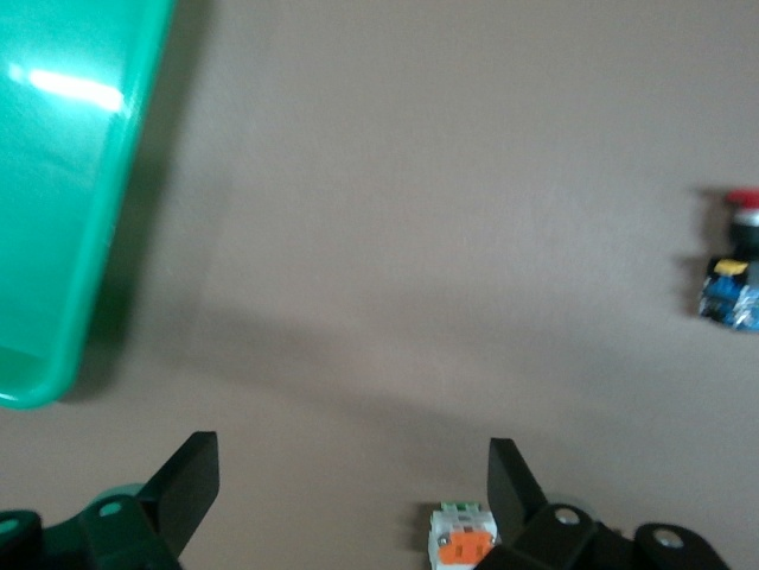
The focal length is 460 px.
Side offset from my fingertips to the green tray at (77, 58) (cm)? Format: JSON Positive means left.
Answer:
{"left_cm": 14.4}
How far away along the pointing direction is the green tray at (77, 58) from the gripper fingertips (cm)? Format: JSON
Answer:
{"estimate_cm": 8.1}
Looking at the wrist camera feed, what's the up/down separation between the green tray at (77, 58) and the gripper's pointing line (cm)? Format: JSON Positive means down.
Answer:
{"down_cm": -17.3}
